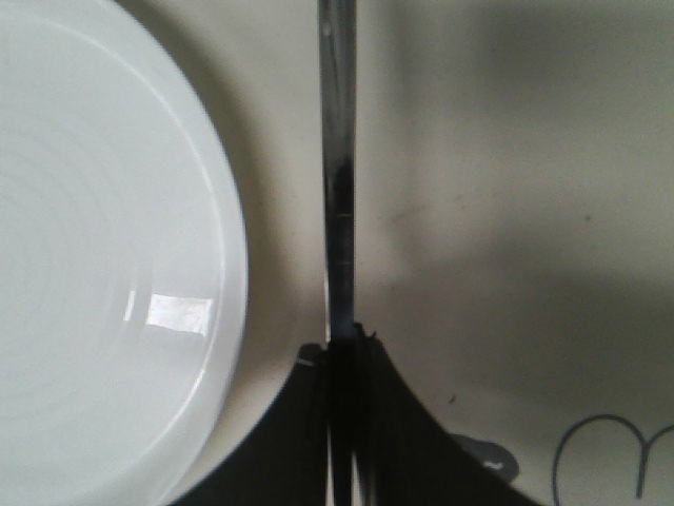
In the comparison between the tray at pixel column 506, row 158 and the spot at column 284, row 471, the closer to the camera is the spot at column 284, row 471.
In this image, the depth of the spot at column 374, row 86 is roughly 149mm.
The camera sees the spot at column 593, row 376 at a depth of 149mm.
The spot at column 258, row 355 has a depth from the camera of 156mm.
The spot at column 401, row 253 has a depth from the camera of 152mm.
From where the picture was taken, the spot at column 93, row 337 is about 161mm away.
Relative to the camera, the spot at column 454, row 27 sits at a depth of 148mm.
